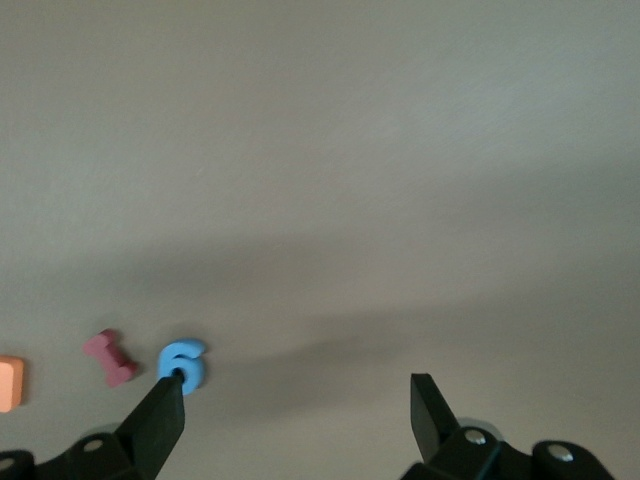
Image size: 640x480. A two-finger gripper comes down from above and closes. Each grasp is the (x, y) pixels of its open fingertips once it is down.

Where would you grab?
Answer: [[99, 390], [123, 321]]

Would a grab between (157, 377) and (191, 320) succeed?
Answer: Yes

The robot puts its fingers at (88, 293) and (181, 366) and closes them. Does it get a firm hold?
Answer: No

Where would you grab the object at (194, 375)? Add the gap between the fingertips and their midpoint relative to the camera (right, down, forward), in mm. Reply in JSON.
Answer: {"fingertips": [[166, 393], [213, 323]], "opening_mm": 53, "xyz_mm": [-80, 71, 231]}

